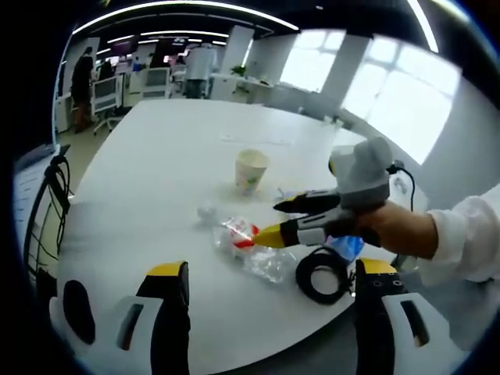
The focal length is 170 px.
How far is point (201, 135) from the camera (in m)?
0.521
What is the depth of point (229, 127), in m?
0.632
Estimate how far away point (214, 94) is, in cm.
258.7
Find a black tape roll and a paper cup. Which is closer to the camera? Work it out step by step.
Black tape roll: pixel (318, 261), depth ≈ 28.5 cm
Paper cup: pixel (252, 163), depth ≈ 34.8 cm
Comparison: 28.5 < 34.8
Answer: black tape roll
